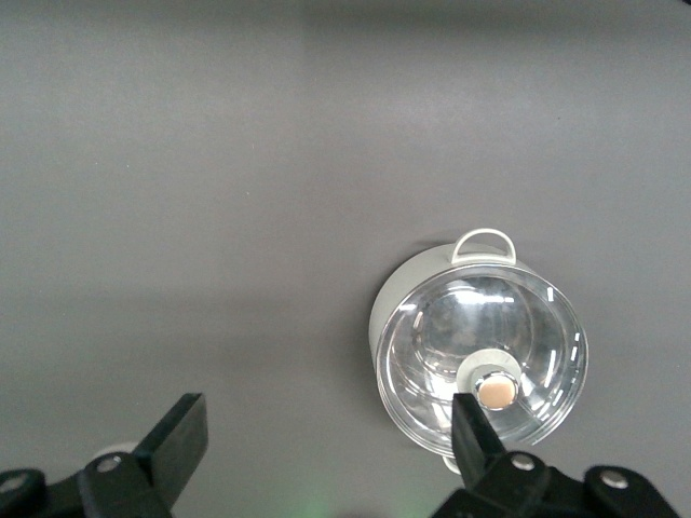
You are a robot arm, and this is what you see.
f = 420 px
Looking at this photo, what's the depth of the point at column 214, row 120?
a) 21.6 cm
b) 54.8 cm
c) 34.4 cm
b
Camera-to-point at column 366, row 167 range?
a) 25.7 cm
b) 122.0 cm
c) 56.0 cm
c
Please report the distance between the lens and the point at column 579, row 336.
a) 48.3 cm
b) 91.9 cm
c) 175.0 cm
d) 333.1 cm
a
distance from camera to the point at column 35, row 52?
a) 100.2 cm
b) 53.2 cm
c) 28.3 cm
b
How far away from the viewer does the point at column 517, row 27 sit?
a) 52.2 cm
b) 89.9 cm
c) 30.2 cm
a
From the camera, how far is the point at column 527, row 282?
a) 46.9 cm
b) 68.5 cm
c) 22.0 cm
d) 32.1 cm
a
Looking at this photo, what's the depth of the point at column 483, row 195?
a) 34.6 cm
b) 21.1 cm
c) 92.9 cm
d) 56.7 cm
d
